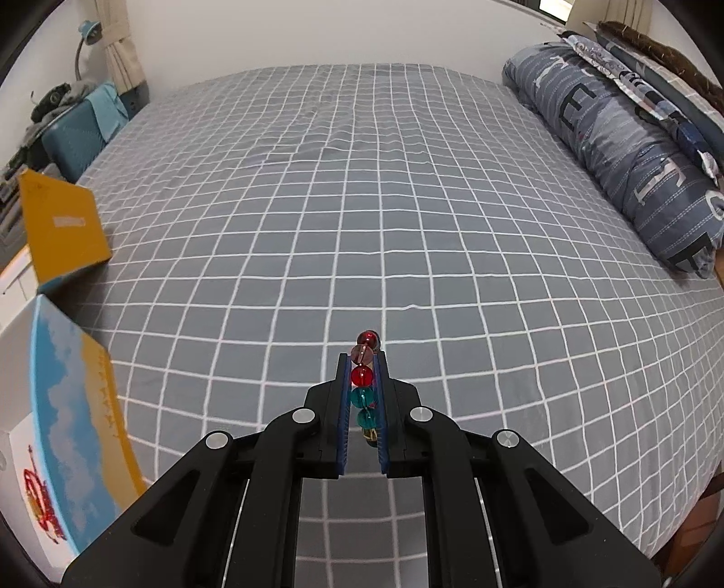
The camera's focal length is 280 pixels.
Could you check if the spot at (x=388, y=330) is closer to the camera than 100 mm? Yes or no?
no
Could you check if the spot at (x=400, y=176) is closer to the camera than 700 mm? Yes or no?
yes
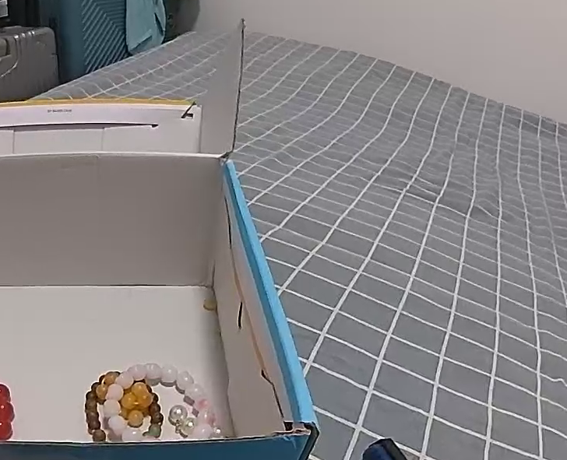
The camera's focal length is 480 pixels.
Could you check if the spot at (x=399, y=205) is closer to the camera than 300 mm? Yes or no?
no
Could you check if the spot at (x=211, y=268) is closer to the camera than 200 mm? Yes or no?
no
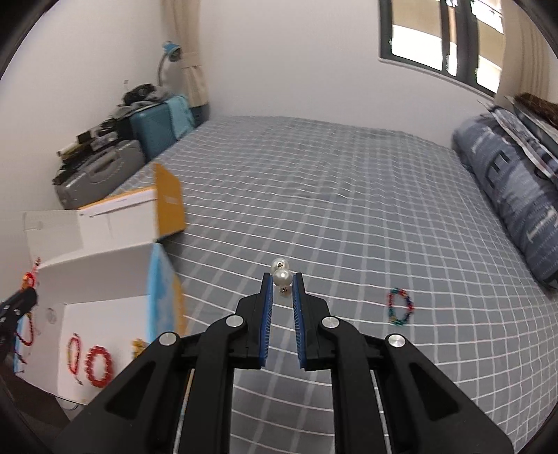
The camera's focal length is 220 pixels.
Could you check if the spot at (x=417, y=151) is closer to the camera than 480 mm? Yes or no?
no
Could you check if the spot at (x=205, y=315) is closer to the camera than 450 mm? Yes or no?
yes
